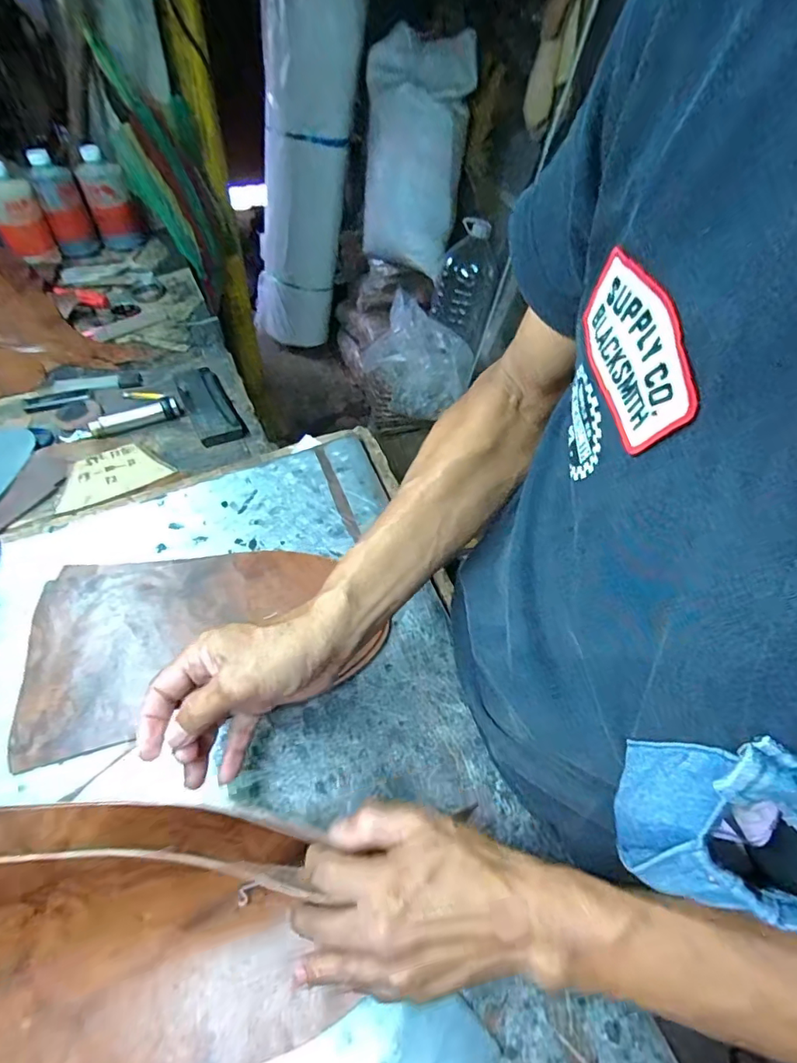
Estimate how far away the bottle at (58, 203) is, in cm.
89.0
